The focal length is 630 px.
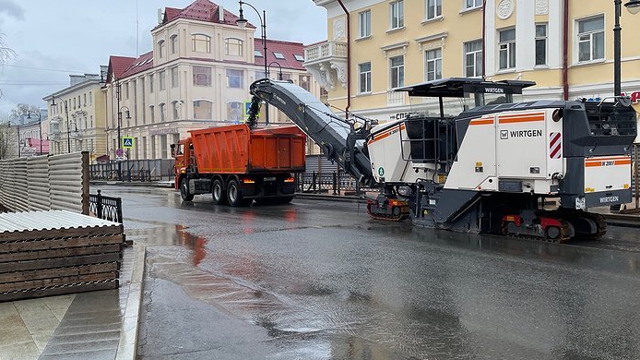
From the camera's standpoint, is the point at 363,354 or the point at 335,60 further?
the point at 335,60

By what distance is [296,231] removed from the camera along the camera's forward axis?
46.8 ft

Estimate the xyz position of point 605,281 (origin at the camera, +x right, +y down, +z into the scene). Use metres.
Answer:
(3.72, 1.32, 8.22)

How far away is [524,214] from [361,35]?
67.3ft

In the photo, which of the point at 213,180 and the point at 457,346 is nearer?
the point at 457,346

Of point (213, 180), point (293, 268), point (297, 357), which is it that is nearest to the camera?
point (297, 357)

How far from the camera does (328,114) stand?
1951cm

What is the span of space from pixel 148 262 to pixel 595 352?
734 cm

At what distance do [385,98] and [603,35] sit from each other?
10350mm

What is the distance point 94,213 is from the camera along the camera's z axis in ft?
53.5

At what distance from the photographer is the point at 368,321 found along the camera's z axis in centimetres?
655

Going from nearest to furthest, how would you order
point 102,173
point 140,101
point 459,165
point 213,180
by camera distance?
point 459,165 → point 213,180 → point 102,173 → point 140,101

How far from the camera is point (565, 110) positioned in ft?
36.2

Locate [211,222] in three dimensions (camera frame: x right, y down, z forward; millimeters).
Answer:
(-2849, 1128, 16718)

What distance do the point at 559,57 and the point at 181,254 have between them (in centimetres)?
1667

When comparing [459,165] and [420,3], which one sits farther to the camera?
[420,3]

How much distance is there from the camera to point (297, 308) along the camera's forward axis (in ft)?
23.4

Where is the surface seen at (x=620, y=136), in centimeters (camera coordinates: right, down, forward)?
(544, -79, 1145)

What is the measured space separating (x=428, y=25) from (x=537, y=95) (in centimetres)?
674

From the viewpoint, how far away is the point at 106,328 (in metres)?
5.96

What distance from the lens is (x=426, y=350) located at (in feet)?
18.2

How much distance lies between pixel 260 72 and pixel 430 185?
54750 mm

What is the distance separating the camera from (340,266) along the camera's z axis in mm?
9709
